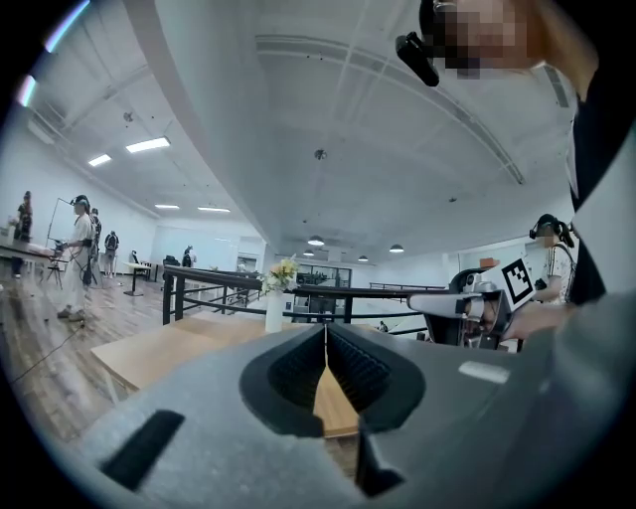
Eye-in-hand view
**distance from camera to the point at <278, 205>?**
3.96 m

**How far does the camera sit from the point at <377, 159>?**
2.39 m

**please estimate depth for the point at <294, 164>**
2.70 m

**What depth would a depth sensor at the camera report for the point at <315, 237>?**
4.37 m

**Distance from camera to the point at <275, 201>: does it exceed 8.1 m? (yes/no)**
no

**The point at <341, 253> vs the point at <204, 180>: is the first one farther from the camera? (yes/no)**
yes

